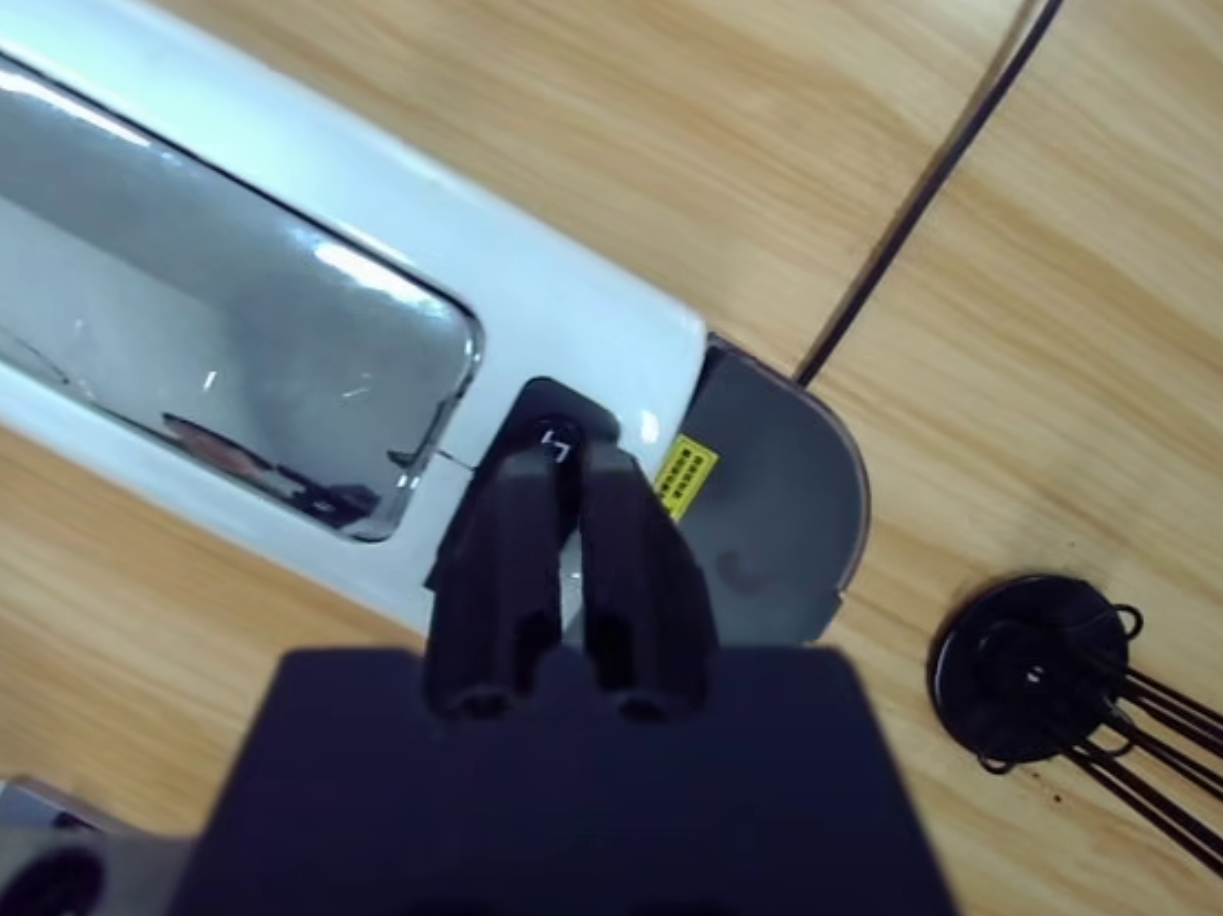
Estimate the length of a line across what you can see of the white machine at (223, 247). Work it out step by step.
Real span ≈ 8.7 cm
Opposite edges: (104, 472), (307, 91)
Span in pixels = √((307 - 104)² + (472 - 91)²) = 432 px
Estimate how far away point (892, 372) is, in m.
0.34
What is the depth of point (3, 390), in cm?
12.7
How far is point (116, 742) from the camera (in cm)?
37.1
